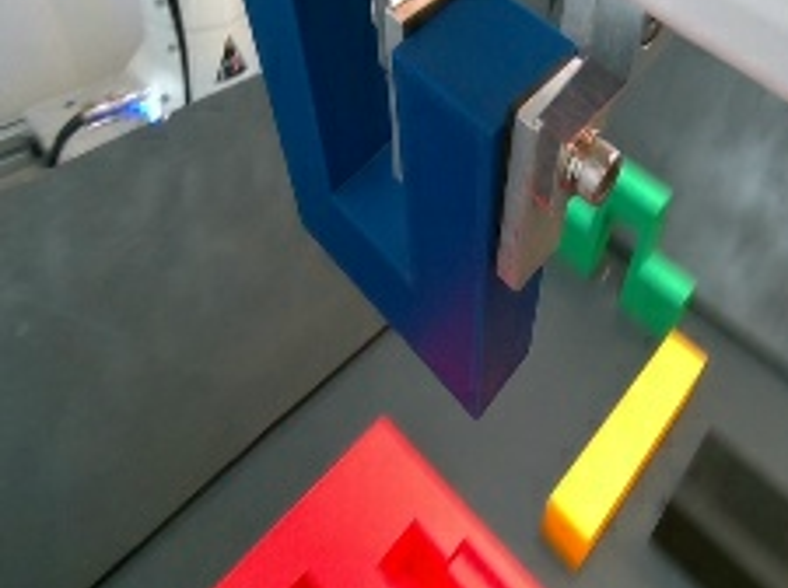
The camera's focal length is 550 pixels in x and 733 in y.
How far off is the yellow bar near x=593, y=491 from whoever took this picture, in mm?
417 mm

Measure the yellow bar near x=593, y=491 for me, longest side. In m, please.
0.21 m

